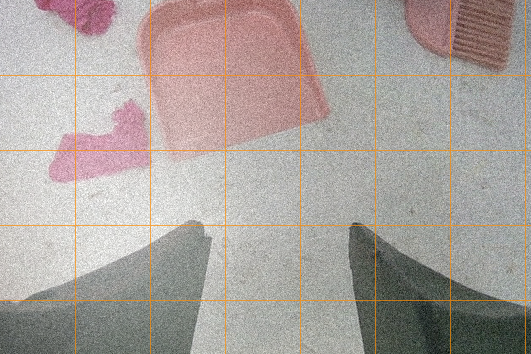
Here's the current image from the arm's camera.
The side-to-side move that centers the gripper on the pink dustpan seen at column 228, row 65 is 5.1cm left.
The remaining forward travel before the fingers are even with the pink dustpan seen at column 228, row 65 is 20.9cm.
